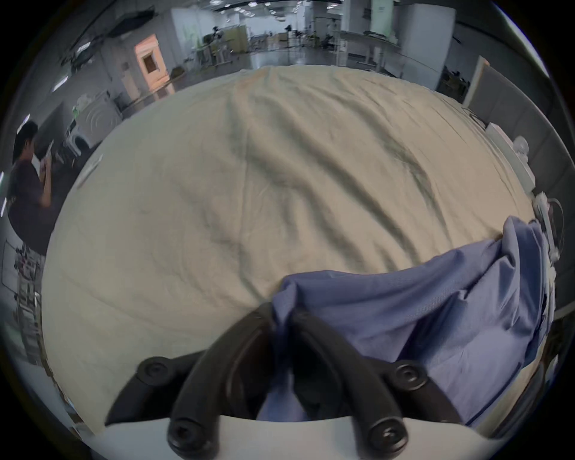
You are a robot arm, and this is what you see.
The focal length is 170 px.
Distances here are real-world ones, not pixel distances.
The segment joining pixel [156, 117] and pixel [361, 157] has a length of 53.7cm.
Measured from the camera, the farther of pixel [211, 269] and pixel [343, 148] is pixel [343, 148].
Pixel [149, 321] and pixel [343, 148] sit about 26.7cm from each other.
From the look of it, pixel [361, 157] is 16.8cm from the camera.
Pixel [156, 117] lies at roughly 31.6cm from the camera.
From the look of it, pixel [417, 175] is 15.5cm from the camera.
The camera's distance to pixel [149, 321] comes out to 10.3cm.
In this image, the depth of pixel [343, 182] is roughly 15.2cm.
